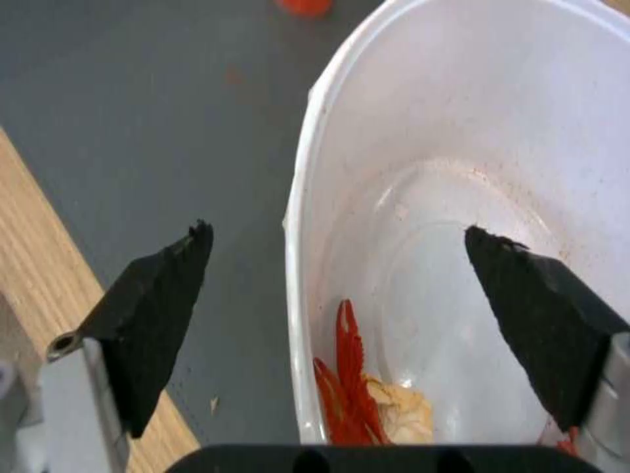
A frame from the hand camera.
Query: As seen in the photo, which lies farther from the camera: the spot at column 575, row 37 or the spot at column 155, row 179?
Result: spot at column 155, row 179
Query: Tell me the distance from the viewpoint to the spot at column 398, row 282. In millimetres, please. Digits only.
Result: 201
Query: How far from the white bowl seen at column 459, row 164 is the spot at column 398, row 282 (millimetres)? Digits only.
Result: 74
